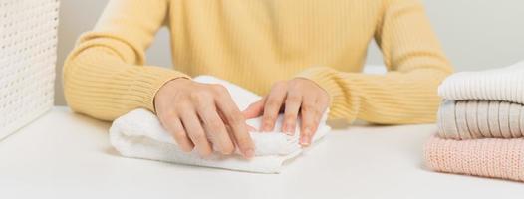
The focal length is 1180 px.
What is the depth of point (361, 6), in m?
2.28
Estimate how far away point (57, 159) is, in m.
1.74
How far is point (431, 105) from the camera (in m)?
2.03
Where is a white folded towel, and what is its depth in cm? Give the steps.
Location: (163, 147)
Endpoints: (110, 135), (321, 137)
Size in pixels = √((321 - 110)² + (137 - 135)²) = 211 px
Actual size ≈ 31.0 cm
Distance from the camera = focal length × actual size / size in pixels = 1180 × 31.0 / 211 = 173.4 cm
